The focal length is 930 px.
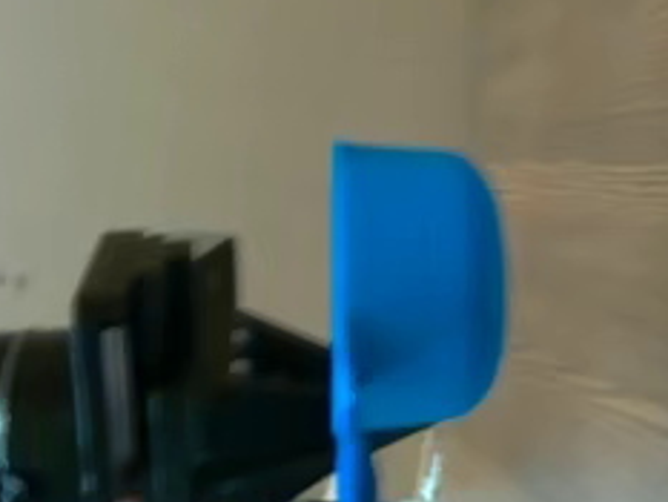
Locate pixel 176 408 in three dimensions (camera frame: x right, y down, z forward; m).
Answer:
(-0.040, 0.041, 0.256)

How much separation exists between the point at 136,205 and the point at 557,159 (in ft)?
1.304

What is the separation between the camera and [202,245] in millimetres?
314

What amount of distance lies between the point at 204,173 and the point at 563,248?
36.0 cm

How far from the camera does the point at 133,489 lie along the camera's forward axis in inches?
10.23

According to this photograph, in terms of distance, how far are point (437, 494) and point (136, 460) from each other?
78.4 centimetres

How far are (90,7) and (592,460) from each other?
1.921 feet

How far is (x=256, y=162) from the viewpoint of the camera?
936 mm

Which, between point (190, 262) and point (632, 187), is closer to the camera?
point (190, 262)

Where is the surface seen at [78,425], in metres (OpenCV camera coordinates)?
(-0.065, 0.045, 0.258)

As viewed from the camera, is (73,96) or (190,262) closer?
(190,262)

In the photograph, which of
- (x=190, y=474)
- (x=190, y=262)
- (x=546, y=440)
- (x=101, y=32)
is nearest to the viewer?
(x=190, y=474)

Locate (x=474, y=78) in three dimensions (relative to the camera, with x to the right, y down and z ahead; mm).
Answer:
(154, -187, 992)

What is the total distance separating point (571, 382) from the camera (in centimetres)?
72.4

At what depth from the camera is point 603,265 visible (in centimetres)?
69.0

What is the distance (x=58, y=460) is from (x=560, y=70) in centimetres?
63.0

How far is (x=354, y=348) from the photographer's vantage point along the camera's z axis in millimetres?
241

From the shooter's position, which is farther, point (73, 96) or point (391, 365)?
point (73, 96)

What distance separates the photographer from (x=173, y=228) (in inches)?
36.30

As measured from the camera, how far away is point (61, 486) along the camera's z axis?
0.263m

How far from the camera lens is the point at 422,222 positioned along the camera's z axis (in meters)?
0.248

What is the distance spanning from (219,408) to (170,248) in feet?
0.207

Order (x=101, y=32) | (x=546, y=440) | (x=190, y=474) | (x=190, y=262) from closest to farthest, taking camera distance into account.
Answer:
1. (x=190, y=474)
2. (x=190, y=262)
3. (x=546, y=440)
4. (x=101, y=32)
